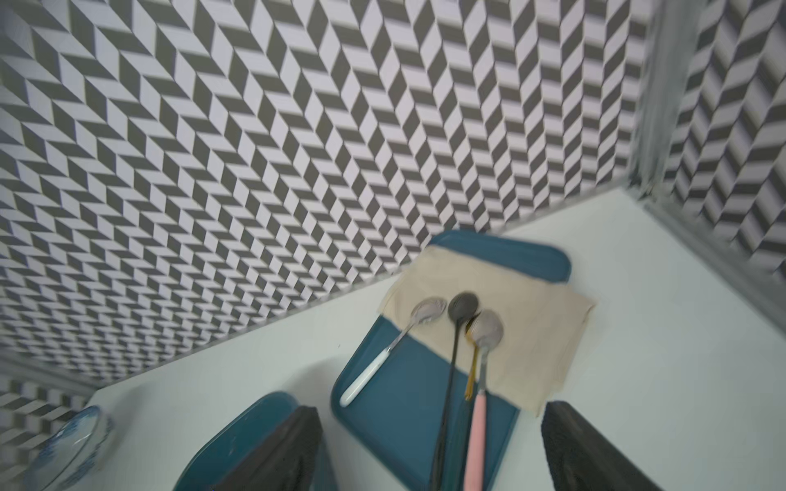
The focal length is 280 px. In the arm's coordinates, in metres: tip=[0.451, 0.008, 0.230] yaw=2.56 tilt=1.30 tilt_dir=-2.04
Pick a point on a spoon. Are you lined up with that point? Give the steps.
Spoon: pixel (430, 309)
Spot straight below the gripper: below the picture
Offset right in the picture ≈ -0.047 m
Offset up in the picture ≈ 0.192 m
Picture right, in the arm's axes = (cos(yaw), sin(yaw)) = (cos(2.56), sin(2.56)) = (-0.836, 0.549)
Picture up, in the arm's axes = (-sin(yaw), cos(yaw)) = (-0.549, -0.836)
Move = offset right × picture right + offset up × picture up = -0.047 × (-0.836, 0.549) + 0.192 × (-0.549, -0.836) = (-0.066, -0.186) m
New position = tip + move = (0.451, 0.008) + (-0.066, -0.186) = (0.385, -0.178) m
Distance to move = √((-0.066)² + (-0.186)²) = 0.197 m
Lined up (within 0.02 m)? 0.197 ≥ 0.02, so no
